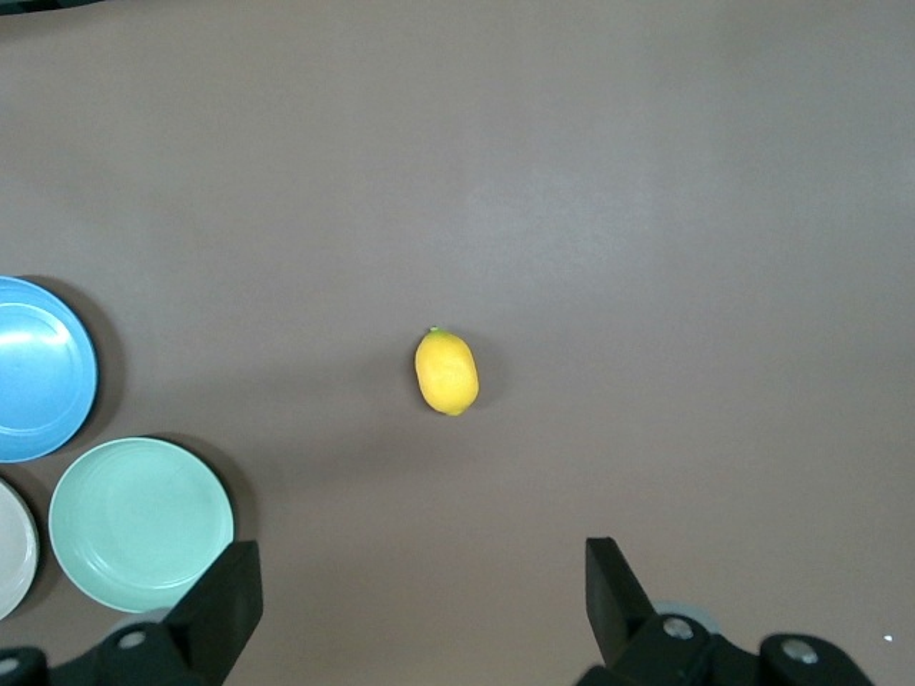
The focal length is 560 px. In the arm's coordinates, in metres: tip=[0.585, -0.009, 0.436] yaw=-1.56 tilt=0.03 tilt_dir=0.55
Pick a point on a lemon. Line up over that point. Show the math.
Lemon: at (446, 370)
Going straight down, the gripper lands at: (452, 373)
Error right in the picture: about -0.005 m
Error up in the picture: about 0.003 m
Picture right, in the arm's axes = (cos(yaw), sin(yaw)) = (cos(-1.56), sin(-1.56)) = (0.011, -1.000)
Picture up, in the arm's axes = (-sin(yaw), cos(yaw)) = (1.000, 0.011)
Move = error right * picture right + error up * picture up = -0.005 * (0.011, -1.000) + 0.003 * (1.000, 0.011) = (0.003, 0.005) m
Goal = tip + move = (0.585, -0.009) + (0.003, 0.005) = (0.588, -0.004) m
Distance to move = sqrt(0.003^2 + 0.005^2) = 0.006 m
Lined up before the move (within 0.02 m)? 0.006 < 0.02, so yes
